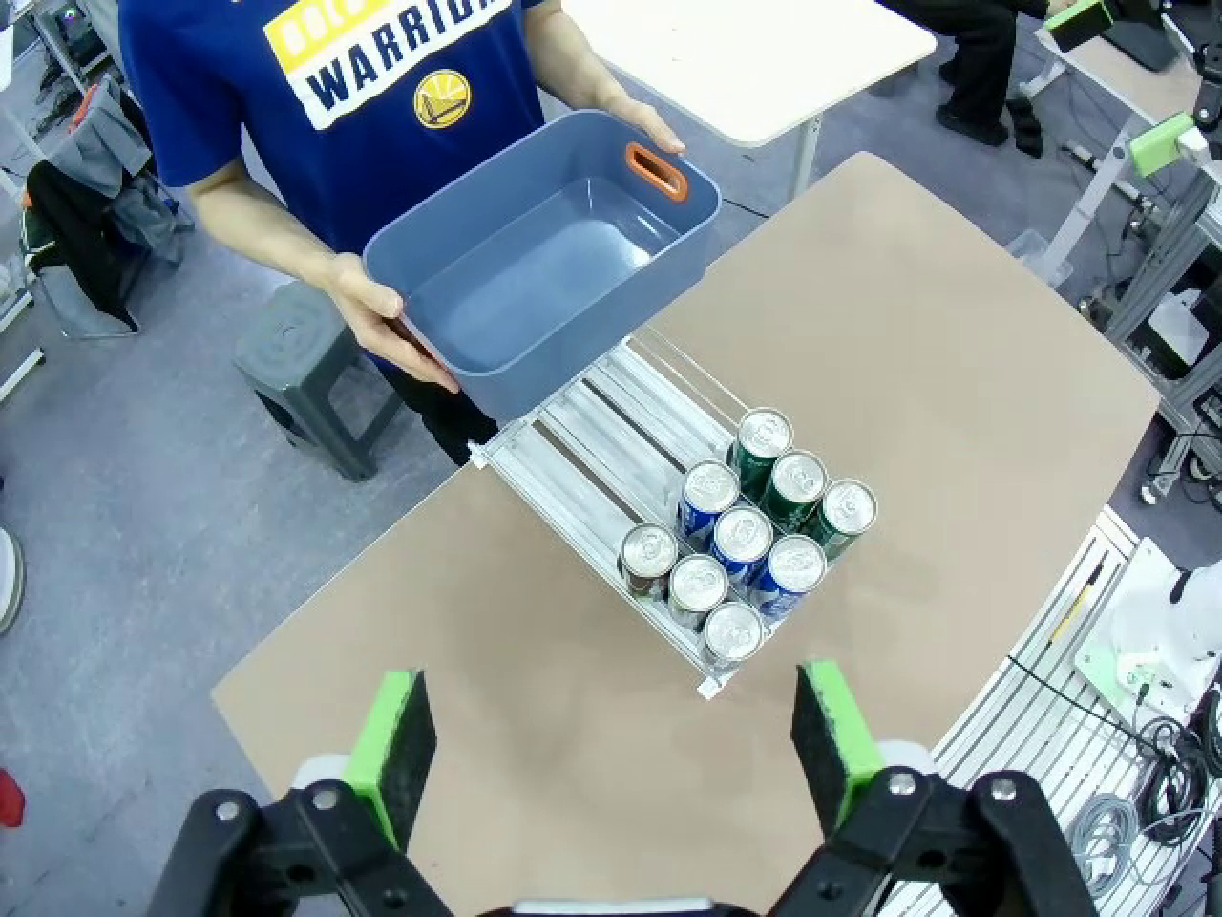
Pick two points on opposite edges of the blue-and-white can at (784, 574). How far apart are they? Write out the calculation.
Physical size ≈ 4.5 cm
Edge pixels: (768, 557), (804, 594)
Size in pixels = √((804 - 768)² + (594 - 557)²) = 52 px
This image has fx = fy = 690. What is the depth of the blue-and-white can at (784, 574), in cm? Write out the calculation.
Distance from the camera = focal length × physical size / size in pixels = 690 × 4.5 / 52 = 59.7 cm
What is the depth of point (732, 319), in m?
0.839
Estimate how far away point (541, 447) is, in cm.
78.4
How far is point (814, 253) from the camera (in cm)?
87.4
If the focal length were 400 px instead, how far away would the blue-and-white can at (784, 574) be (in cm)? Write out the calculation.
Distance from the camera = focal length × physical size / size in pixels = 400 × 4.5 / 52 = 34.6 cm
